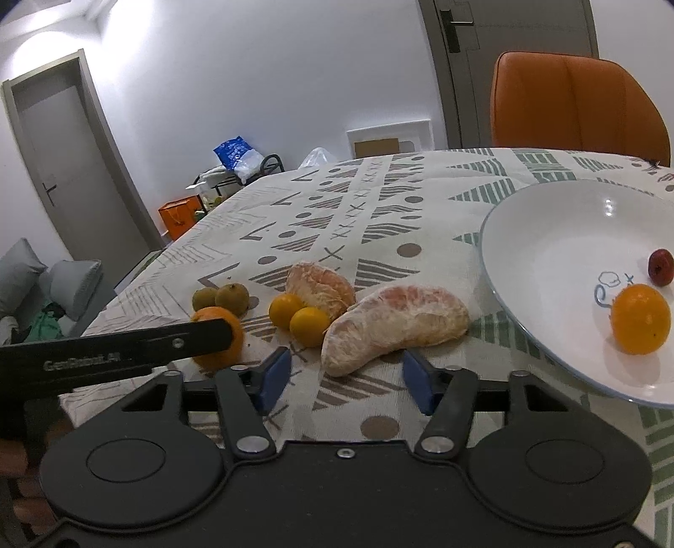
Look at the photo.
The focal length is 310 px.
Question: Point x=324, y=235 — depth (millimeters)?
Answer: 292 millimeters

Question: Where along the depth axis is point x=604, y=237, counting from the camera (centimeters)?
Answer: 18.3 centimeters

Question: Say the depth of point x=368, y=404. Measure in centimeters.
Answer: 15.5 centimeters

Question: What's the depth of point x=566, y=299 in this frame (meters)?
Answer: 0.161 meters

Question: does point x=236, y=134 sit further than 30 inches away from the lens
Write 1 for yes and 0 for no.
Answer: 1

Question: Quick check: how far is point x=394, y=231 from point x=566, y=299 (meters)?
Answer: 0.148 meters

